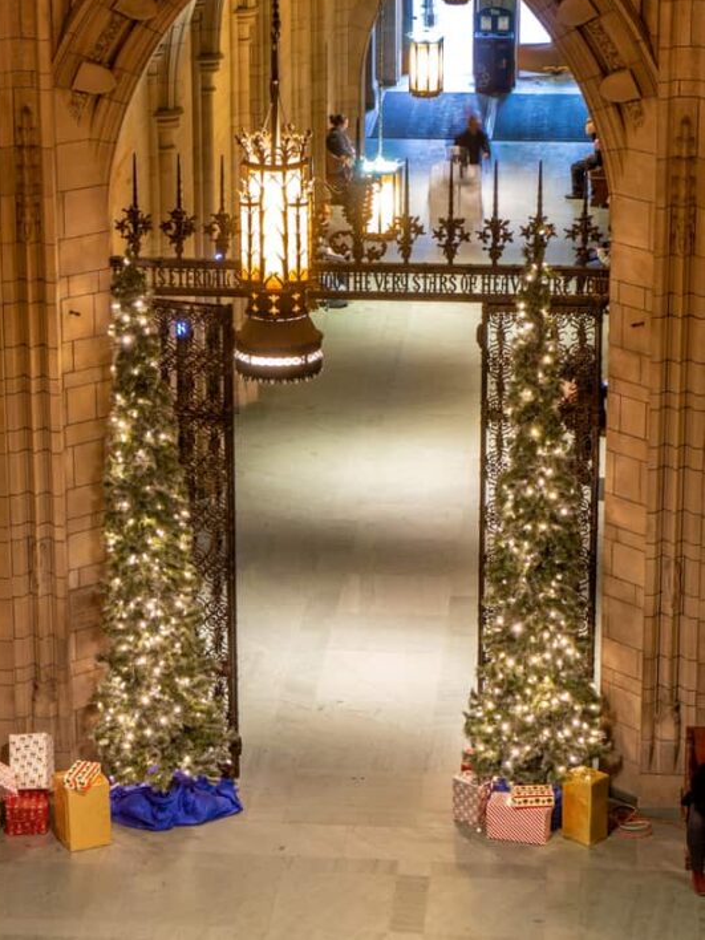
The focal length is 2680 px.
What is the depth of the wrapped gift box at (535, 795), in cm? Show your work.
Endpoints: (510, 795), (555, 797)
True span: about 32.2 cm
Span in pixels = sqrt((555 - 510)^2 + (797 - 795)^2) = 45 px
Distance = focal length * true span / span in pixels = 2680 * 32.2 / 45 = 1917.7 cm
